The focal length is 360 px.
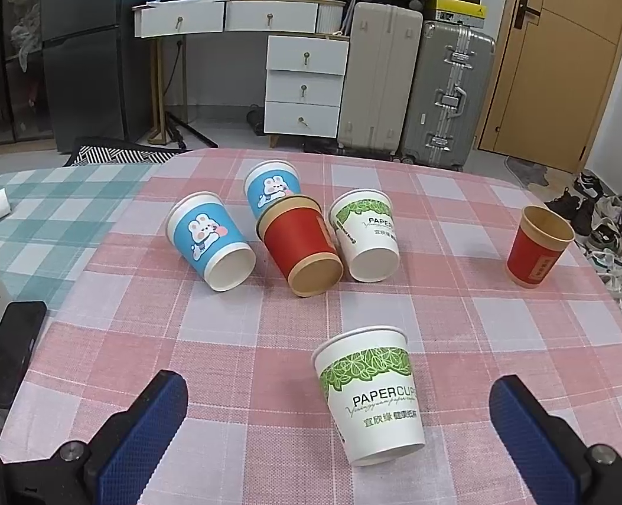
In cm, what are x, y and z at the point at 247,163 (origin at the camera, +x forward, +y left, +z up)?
(59.0, 10.7, 14.9)

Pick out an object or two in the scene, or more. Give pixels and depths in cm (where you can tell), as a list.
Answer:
- blue rabbit cup [211, 243]: 33.3 cm
- green leaf band [367, 367]
- white green-leaf cup [366, 240]: 35.8 cm
- red cup [537, 245]: 35.8 cm
- black phone [12, 350]

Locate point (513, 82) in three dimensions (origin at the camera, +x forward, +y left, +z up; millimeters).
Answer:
(1879, -1265, 1112)

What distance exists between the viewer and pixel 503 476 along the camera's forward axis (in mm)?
217

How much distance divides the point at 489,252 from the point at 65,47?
79.74 inches

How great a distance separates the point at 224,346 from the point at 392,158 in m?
1.594

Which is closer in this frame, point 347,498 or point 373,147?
point 347,498

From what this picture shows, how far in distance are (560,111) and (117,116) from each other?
8.988 ft

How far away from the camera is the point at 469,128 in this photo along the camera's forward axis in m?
1.574

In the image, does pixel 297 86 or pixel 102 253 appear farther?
pixel 297 86

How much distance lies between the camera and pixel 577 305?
1.245 feet

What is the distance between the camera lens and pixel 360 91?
5.020ft

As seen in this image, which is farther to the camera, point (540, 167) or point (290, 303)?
point (540, 167)

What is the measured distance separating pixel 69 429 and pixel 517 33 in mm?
2547

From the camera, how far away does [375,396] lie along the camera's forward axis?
0.214m

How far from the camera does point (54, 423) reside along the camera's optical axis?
0.728 feet

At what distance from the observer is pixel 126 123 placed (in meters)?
1.624

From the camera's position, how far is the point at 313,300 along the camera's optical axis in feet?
1.181
